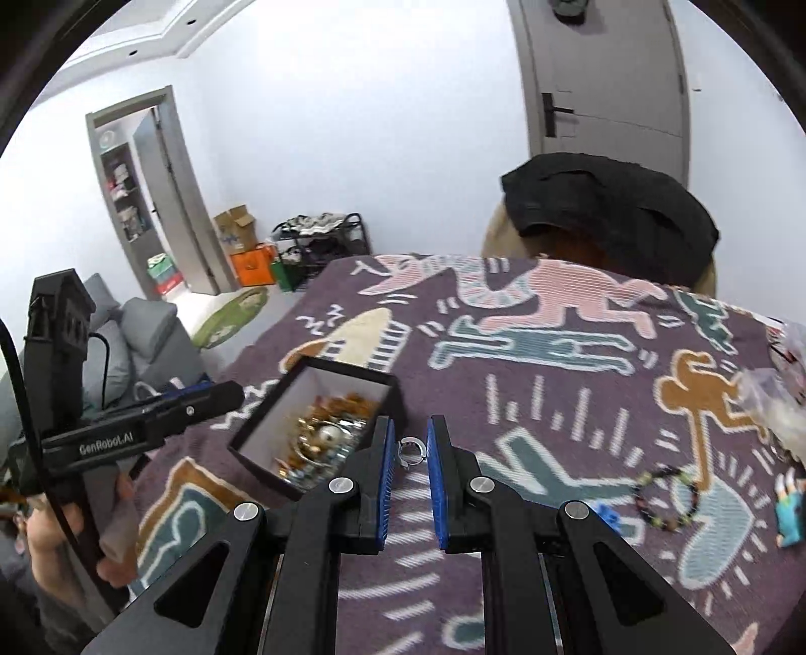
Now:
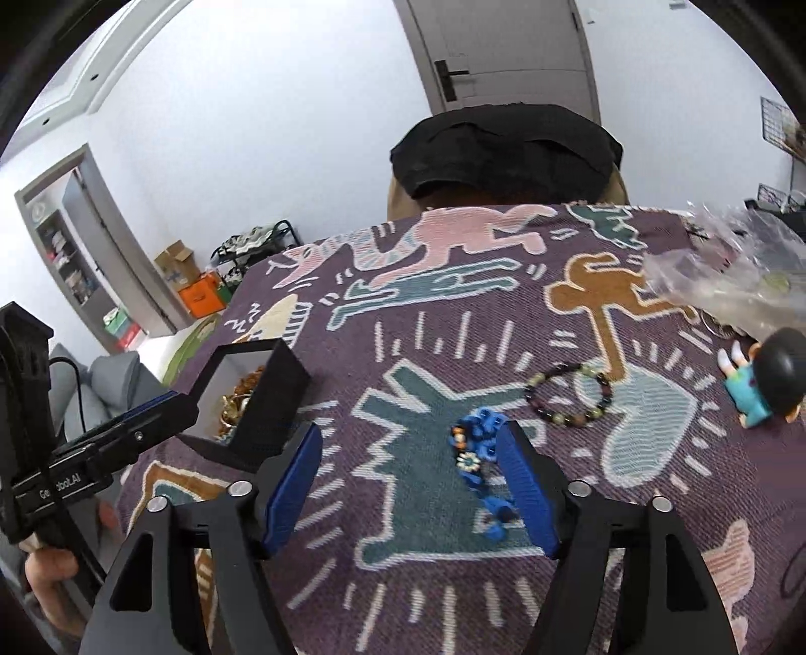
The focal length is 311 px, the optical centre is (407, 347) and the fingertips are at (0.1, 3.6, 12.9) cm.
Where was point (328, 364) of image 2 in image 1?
[431, 409]
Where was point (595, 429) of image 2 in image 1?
[681, 535]
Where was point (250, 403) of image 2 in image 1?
[343, 440]
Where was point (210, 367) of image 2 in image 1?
[289, 377]
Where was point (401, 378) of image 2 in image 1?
[517, 450]
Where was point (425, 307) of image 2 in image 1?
[543, 372]
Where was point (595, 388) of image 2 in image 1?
[687, 495]
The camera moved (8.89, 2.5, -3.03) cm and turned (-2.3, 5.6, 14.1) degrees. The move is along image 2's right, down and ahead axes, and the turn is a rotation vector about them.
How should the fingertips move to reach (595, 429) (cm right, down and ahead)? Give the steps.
Match in image 1: (681, 535)
Lens distortion: too large to triangulate
Depth by eye ≈ 19.0 cm
Right of the camera ≈ 13.6 cm
Down from the camera ≈ 6.0 cm
Offset = (right, down, depth) − fingertips = (13.6, 6.0, 19.0) − (0.1, 3.6, 12.9) = (13.5, 2.4, 6.1) cm
Between the fingers? no
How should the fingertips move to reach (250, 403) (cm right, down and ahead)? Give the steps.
Match in image 1: (343, 440)
Lens distortion: too large to triangulate
Depth by eye ≈ 22.4 cm
Right of the camera ≈ -12.7 cm
Down from the camera ≈ 4.5 cm
Offset = (right, down, depth) − fingertips = (-12.7, 4.5, 22.4) − (0.1, 3.6, 12.9) = (-12.8, 0.9, 9.5) cm
Between the fingers? no
